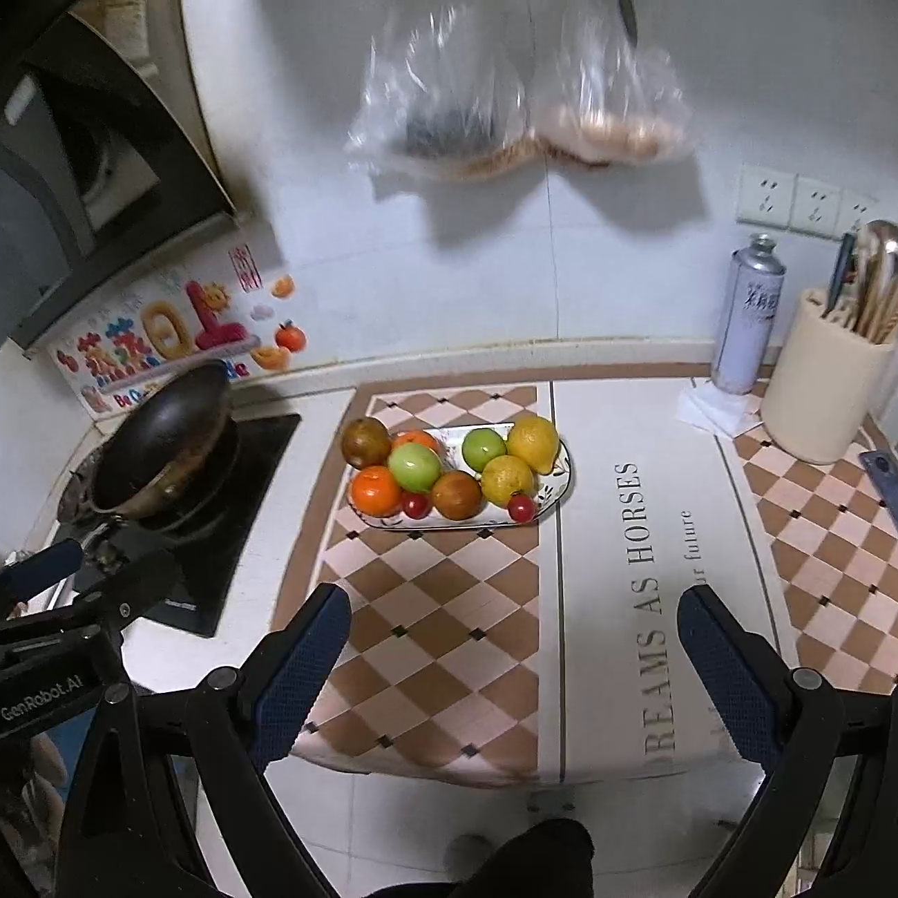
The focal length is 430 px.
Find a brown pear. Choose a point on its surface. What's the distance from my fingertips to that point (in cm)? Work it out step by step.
Where the fingertips would meet: at (516, 586), depth ~ 12.9 cm
Brown pear: at (365, 441), depth ~ 48.6 cm
Forward = object depth - fingertip depth = 48.6 - 12.9 = 35.7 cm
Right of the fingertips ~ -17.5 cm
Down from the fingertips ~ -7.0 cm
Distance = sqrt(forward**2 + right**2 + down**2) = sqrt(35.7**2 + (-17.5)**2 + (-7.0)**2) = 40.4 cm
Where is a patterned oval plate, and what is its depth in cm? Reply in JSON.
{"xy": [566, 477], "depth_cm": 49.0}
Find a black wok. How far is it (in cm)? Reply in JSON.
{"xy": [164, 439], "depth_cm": 56.3}
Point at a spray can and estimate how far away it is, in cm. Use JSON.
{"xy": [747, 318], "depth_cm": 49.5}
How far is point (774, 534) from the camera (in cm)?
43.1
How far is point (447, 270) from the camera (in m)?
0.552
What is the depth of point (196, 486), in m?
0.466
